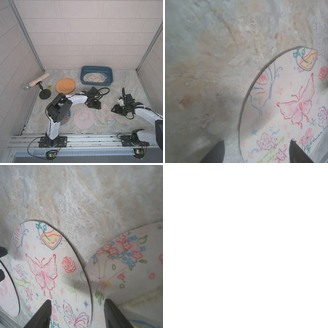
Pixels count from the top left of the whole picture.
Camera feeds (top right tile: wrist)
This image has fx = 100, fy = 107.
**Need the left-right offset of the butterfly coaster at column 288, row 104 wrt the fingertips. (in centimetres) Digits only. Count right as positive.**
3.7

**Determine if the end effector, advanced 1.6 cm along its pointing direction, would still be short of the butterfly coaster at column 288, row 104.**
Yep

